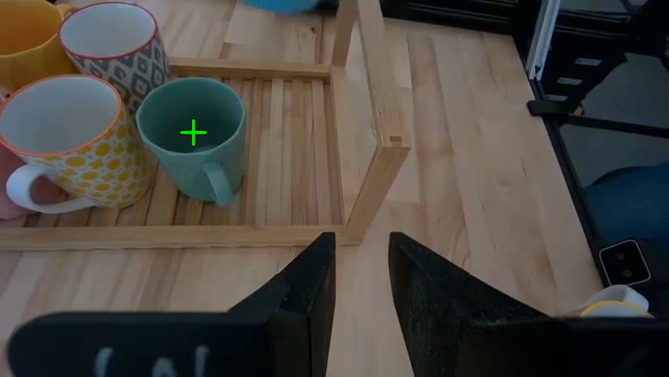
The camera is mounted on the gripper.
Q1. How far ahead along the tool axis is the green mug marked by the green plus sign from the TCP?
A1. Around 25.6cm

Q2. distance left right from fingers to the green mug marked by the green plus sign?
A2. Left by 16.1cm

